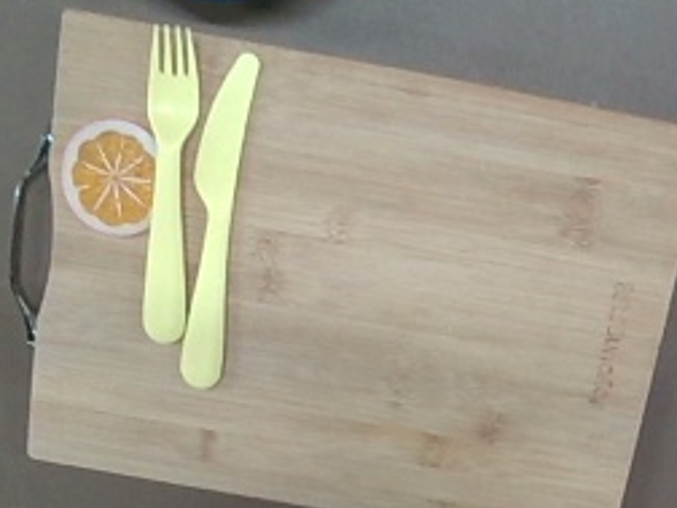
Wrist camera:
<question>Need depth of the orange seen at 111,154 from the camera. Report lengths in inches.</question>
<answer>20.4</answer>
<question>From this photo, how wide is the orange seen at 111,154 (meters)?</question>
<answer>0.045</answer>
